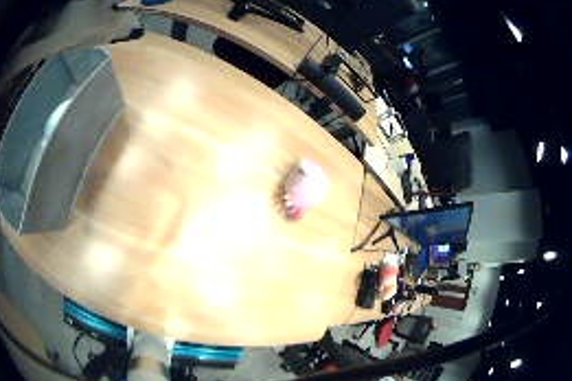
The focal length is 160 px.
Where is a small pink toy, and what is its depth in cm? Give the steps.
Location: (307, 180)
Endpoints: (285, 206), (321, 170)
Size in pixels = sqrt((321 - 285)^2 + (206 - 170)^2) = 51 px
Real size: about 12.7 cm
Depth = focal length * real size / size in pixels = 160 * 12.7 / 51 = 39.8 cm
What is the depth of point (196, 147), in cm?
35.3
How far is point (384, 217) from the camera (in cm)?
56.8
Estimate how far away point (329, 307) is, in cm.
50.7
